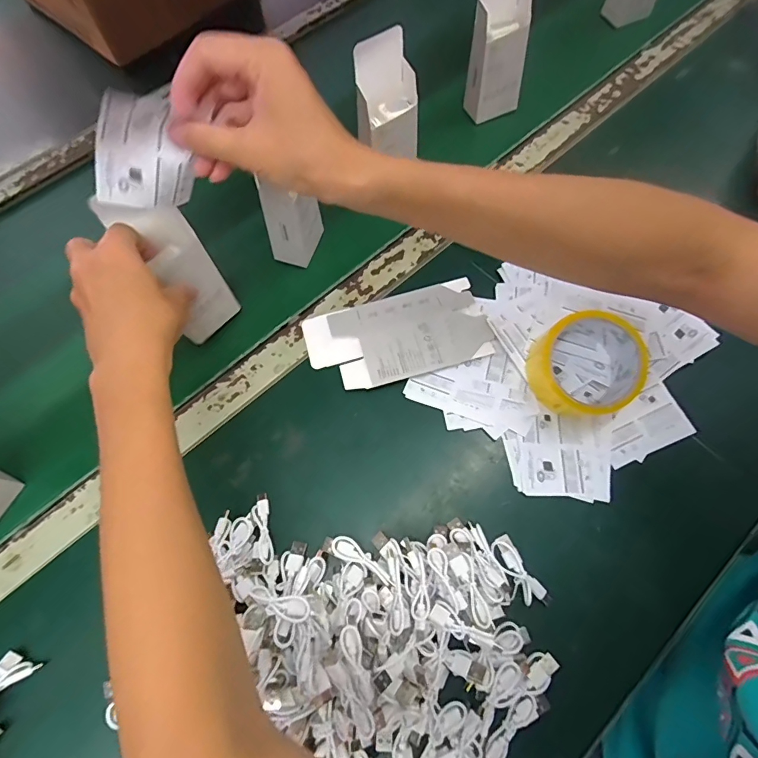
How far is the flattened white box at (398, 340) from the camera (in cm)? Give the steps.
Endpoints: (310, 361), (483, 315)
True size ≈ 19.1 cm
Size in the image = √((483 - 310)² + (361 - 315)²) = 179 px
Focal length ≈ 440 px
Depth = focal length · true size / size in the image = 440 · 19.1 / 179 = 46.9 cm
